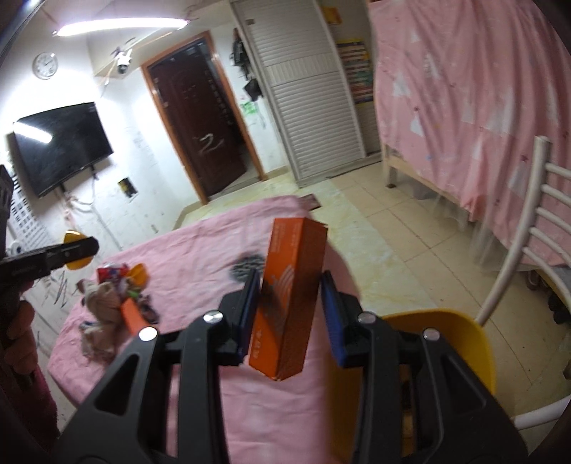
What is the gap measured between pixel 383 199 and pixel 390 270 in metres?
0.70

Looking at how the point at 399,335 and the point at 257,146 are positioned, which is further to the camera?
the point at 257,146

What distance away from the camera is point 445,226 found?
44.31 inches

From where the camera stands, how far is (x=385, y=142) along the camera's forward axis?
1.43 m

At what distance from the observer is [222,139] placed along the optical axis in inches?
109.34

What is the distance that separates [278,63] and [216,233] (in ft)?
6.01

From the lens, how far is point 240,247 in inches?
11.83

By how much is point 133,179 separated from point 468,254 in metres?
2.70

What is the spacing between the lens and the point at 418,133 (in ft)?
3.42

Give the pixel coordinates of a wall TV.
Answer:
(61, 146)

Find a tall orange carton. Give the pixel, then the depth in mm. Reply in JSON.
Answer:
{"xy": [291, 300], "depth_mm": 101}

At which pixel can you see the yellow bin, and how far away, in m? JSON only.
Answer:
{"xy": [460, 343], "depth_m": 0.205}

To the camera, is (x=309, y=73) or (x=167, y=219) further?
(x=167, y=219)

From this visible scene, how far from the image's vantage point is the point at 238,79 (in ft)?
6.51

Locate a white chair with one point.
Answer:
(528,228)

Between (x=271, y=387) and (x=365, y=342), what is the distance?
0.373 ft

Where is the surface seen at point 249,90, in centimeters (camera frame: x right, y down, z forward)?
(-34.4, -117.9, 163.8)

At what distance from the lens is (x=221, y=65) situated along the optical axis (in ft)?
6.11

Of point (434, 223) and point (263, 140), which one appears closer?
point (434, 223)

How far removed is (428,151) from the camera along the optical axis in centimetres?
102.0

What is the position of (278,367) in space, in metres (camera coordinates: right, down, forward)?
(-0.005, 0.072, 0.094)
